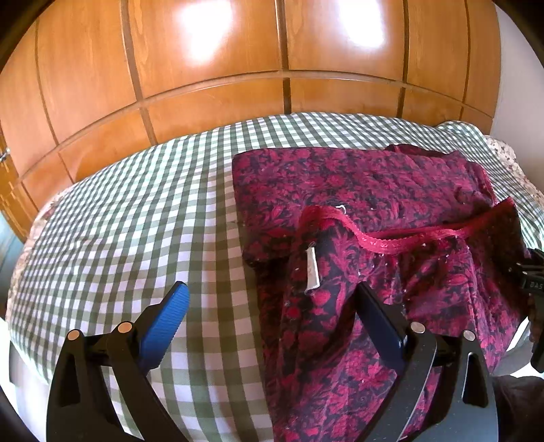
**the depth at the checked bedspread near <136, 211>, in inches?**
12.6 in.

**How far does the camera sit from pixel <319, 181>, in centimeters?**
22.7 cm.

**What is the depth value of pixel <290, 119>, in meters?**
0.516 m.

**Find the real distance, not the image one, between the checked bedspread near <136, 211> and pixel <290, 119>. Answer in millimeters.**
440 mm.

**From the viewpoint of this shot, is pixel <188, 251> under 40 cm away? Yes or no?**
Yes.

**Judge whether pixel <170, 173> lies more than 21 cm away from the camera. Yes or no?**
Yes.

